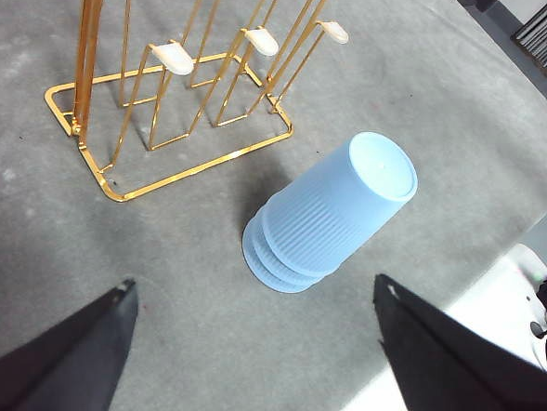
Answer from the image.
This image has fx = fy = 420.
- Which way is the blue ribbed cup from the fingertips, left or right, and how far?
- Around 5 centimeters right.
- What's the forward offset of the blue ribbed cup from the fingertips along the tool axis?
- Roughly 17 centimeters ahead of the tips.
